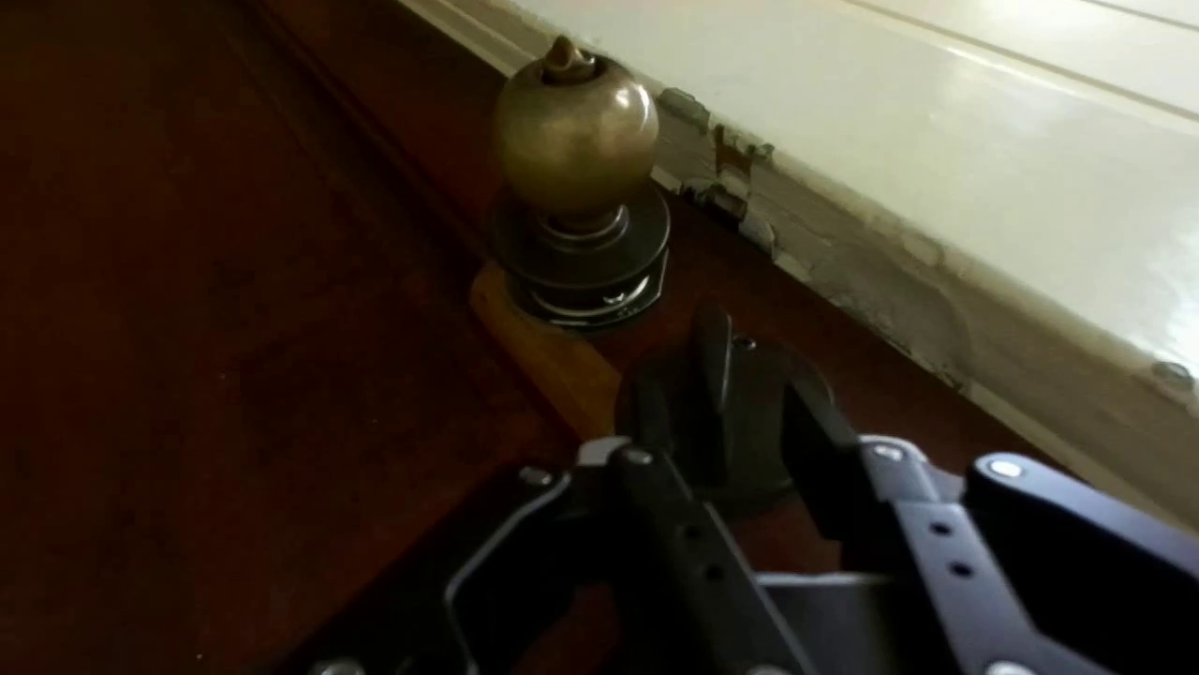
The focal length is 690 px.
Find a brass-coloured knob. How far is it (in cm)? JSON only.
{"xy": [576, 113], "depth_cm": 20.0}
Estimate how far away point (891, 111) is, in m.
0.260
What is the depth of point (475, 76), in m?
0.407
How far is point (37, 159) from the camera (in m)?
0.397
